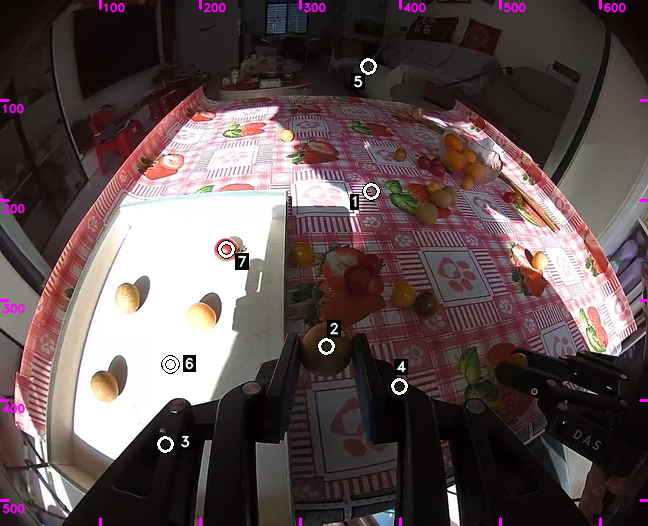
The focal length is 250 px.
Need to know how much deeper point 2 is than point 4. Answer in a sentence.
The extra depth of point 2 over point 4 is 2.8 centimetres.

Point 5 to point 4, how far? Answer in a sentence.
Between point 5 and point 4, the distance is 272.9 centimetres.

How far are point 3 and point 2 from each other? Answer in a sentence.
Going straight from point 3 to point 2 covers 7.6 centimetres.

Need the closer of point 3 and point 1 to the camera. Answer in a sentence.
Depth-wise, of point 3 and point 1, the nearer is point 3.

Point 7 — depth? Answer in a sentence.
From the lens, point 7 is about 20.3 centimetres away.

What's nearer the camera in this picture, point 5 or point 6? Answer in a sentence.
Between point 5 and point 6, the one that comes first in depth is point 6.

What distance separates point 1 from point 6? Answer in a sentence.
The estimated distance from point 6 to point 1 is 28.5 centimetres.

